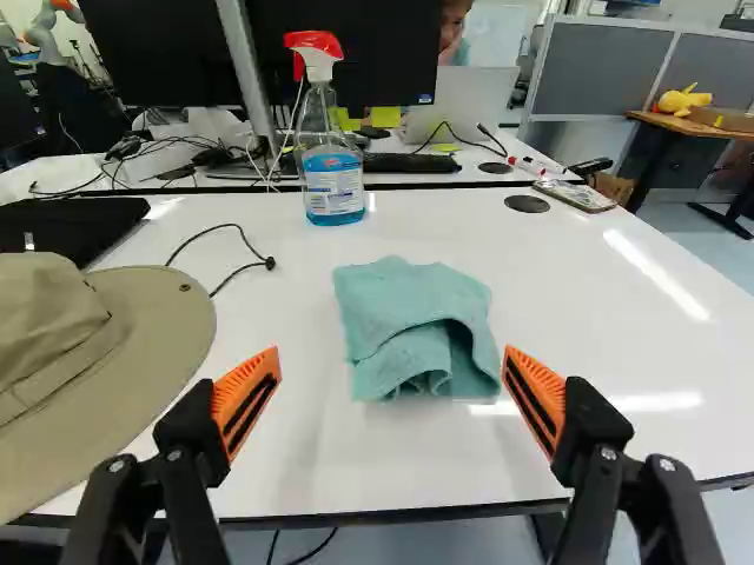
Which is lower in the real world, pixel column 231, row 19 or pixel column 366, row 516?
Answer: Pixel column 366, row 516.
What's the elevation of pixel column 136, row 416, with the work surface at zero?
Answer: Approximately 0.015 m.
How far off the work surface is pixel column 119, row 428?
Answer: Approximately 0.016 m.
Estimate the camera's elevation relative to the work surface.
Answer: Approximately 0.232 m.
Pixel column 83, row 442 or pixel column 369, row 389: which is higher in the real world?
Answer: Pixel column 369, row 389.
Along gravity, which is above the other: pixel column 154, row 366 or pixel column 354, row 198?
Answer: Pixel column 354, row 198.
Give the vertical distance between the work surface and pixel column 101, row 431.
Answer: Approximately 0.018 m.
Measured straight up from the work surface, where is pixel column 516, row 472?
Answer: Approximately 0.000 m.
